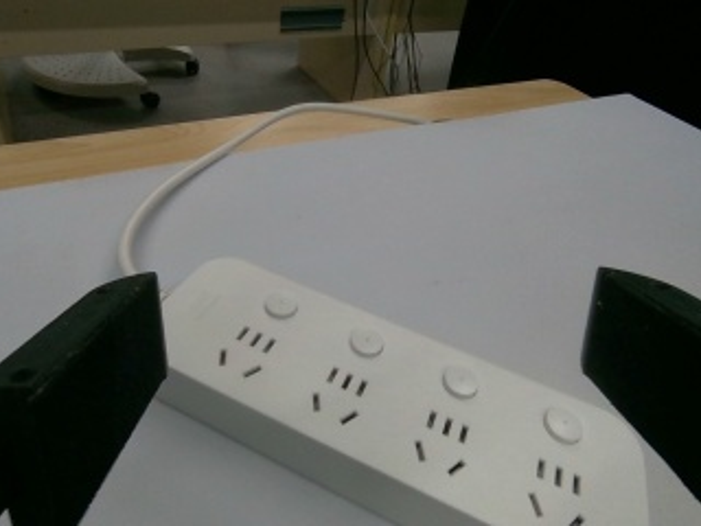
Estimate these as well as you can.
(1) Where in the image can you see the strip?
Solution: (386,395)
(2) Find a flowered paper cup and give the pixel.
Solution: Not in the image
